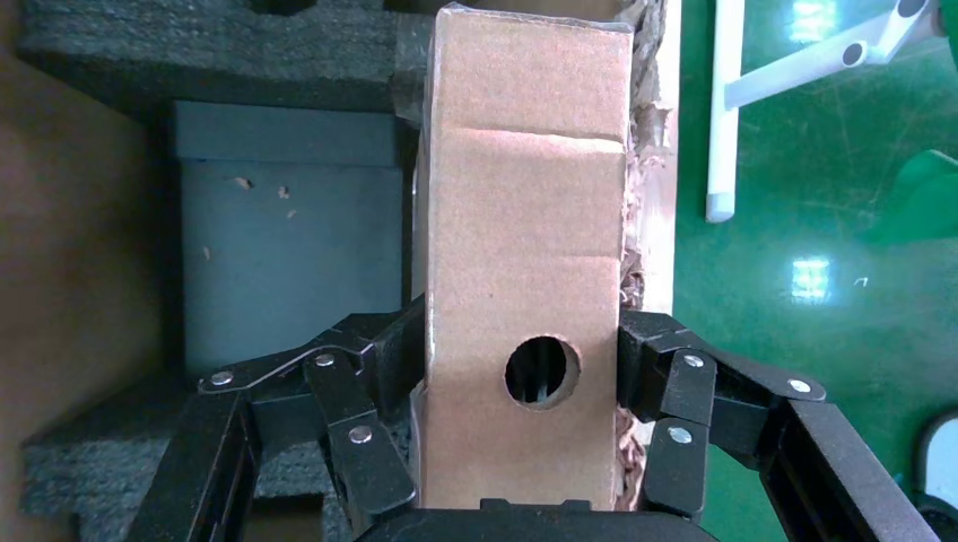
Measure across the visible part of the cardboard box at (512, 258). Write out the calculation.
Physical size ≈ 5.0 cm
Endpoints: (427, 255), (619, 263)
Size in pixels = sqrt((619 - 427)^2 + (263 - 255)^2) = 192 px
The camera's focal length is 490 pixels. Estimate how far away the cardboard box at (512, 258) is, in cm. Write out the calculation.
Depth = focal length * physical size / size in pixels = 490 * 5.0 / 192 = 12.8 cm
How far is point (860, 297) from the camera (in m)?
1.285
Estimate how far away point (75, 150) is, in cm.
30.6
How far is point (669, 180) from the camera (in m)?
1.006
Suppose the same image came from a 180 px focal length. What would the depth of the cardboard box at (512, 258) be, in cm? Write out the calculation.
Depth = focal length * physical size / size in pixels = 180 * 5.0 / 192 = 4.7 cm
